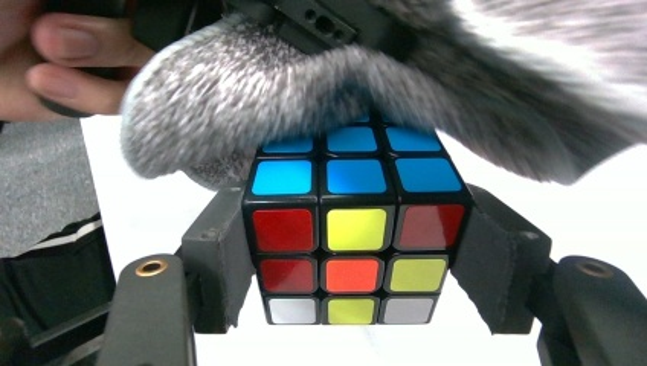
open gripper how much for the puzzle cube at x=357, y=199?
about 5.2 cm
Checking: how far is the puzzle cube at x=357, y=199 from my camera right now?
about 7.6 cm
